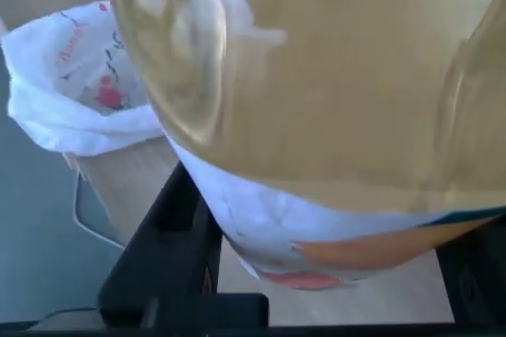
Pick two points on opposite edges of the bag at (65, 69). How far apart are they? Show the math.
Physical size ≈ 18.0 cm
Edge pixels: (46, 16), (96, 154)
Size in the image = √((96 - 46)² + (154 - 16)²) = 147 px
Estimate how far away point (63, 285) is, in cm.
102.9
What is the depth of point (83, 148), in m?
0.462
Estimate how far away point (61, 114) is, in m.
0.442
